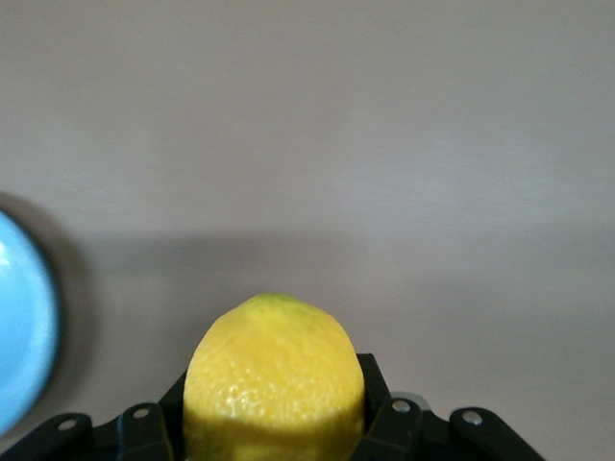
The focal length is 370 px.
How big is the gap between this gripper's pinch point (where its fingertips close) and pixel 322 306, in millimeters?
114

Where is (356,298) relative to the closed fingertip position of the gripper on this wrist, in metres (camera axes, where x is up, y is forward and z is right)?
(0.011, 0.110, 0.045)

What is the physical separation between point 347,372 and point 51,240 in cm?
26.7

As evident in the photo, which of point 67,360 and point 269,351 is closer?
point 269,351

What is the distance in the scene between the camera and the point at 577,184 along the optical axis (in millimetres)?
265

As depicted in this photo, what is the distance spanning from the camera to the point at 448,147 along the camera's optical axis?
26.8 cm

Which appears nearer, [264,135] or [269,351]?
[269,351]

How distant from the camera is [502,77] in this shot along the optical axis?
26.5 centimetres

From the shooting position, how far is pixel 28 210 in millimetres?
282

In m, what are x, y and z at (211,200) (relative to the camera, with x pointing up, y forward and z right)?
(0.024, 0.276, -0.073)

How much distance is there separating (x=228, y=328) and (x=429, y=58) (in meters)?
0.240

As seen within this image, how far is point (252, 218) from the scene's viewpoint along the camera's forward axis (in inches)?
10.84

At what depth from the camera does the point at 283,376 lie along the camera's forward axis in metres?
0.113

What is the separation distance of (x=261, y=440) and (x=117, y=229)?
226mm

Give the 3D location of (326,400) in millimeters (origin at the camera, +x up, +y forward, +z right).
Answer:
(-52, 113, 5)

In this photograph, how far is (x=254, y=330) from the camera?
125 millimetres

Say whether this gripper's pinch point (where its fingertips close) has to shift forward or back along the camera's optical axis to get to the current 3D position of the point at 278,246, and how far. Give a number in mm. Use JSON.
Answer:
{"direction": "forward", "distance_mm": 111}

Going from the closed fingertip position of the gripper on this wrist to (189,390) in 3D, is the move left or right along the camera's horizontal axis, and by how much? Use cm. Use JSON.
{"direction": "left", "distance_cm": 2.8}

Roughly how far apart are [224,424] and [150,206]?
0.208m

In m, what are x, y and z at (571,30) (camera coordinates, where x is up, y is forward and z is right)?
(0.144, 0.262, 0.186)

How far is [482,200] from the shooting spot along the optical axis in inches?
10.56

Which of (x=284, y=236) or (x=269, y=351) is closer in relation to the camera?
(x=269, y=351)

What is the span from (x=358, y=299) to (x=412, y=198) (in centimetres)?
8.4

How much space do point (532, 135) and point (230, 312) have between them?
24.8cm

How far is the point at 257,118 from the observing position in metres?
0.273
